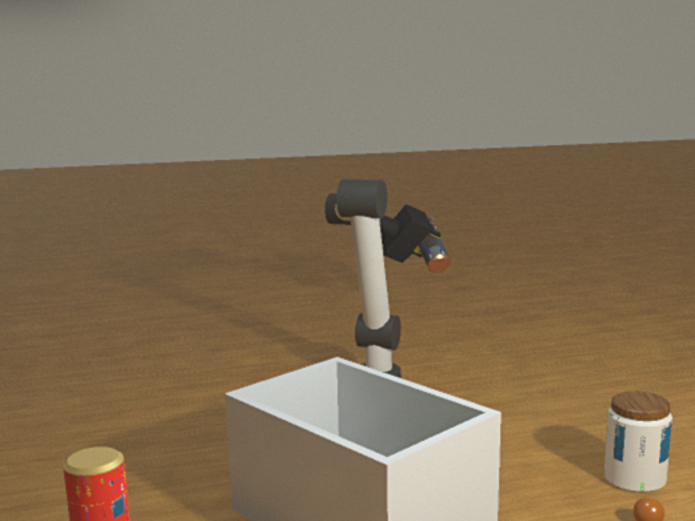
camera-nearest of the jar at pixel (x=638, y=441) and the spot at pixel (x=543, y=400) ... jar at pixel (x=638, y=441)
camera range to the spot at pixel (x=384, y=447) (cm) ... 120.9
the spot at pixel (x=327, y=213) depth (from camera) (cm) ... 179.0
the spot at pixel (x=351, y=499) distance from viewpoint (cm) ... 98.1
